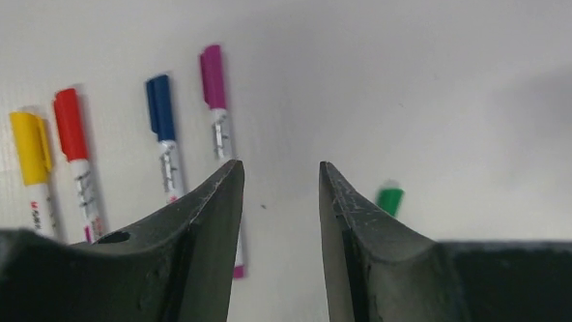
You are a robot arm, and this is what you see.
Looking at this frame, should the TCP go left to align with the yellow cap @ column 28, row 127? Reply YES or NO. YES
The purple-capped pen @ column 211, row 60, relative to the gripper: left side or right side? Easy: left.
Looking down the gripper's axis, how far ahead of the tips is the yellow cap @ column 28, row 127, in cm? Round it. Roughly 5 cm.
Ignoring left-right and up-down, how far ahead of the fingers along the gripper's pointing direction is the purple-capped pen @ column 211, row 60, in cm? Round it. The purple-capped pen @ column 211, row 60 is 10 cm ahead.
